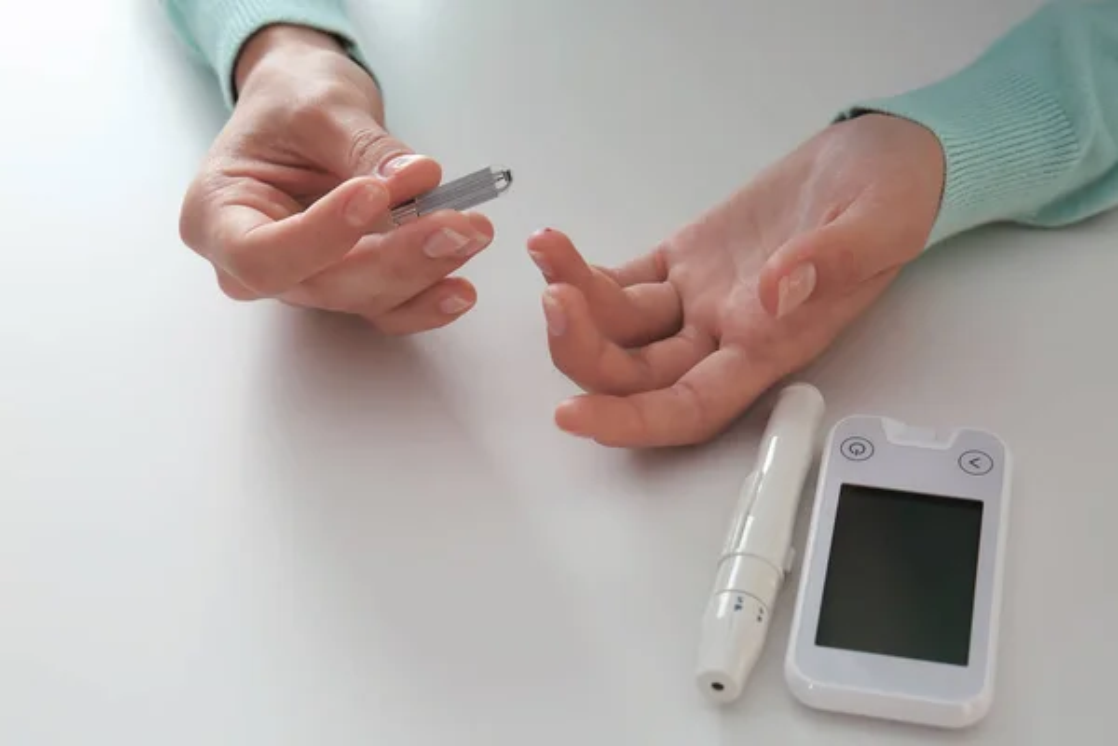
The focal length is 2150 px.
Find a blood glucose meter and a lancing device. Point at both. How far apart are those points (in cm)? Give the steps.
Blood glucose meter: pixel (900, 573), depth ≈ 64.5 cm
Lancing device: pixel (759, 545), depth ≈ 65.3 cm
Gap in the image plane ≈ 4.2 cm
Depth gap = 65.3 − 64.5 = 0.8 cm
Straight-line distance = √(gap in the image plane² + depth gap²) = √(4.2² + 0.8²) = 4.3 cm
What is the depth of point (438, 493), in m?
0.703
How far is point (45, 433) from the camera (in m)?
0.747
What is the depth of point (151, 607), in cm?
67.7
